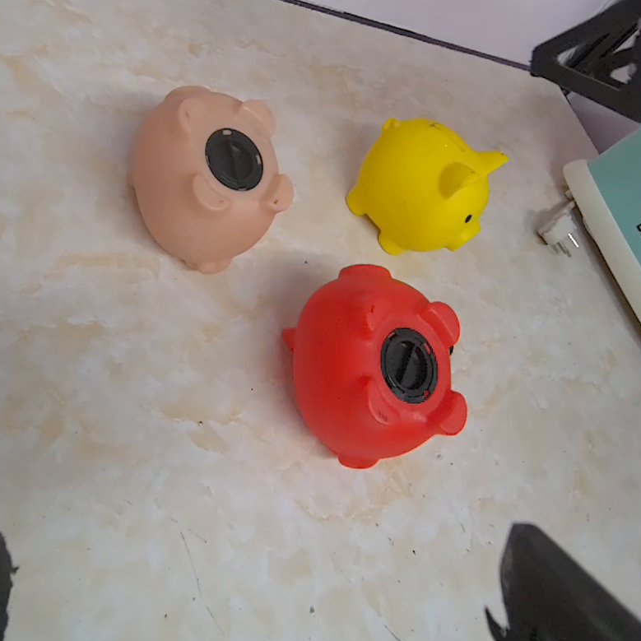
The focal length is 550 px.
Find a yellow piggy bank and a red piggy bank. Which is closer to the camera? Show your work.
Yellow piggy bank: at (421, 192), depth ≈ 46.7 cm
Red piggy bank: at (372, 339), depth ≈ 33.3 cm
Compare the depths: 33.3 < 46.7
Answer: red piggy bank
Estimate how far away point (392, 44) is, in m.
0.716
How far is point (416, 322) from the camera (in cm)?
35.1
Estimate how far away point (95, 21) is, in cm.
52.2
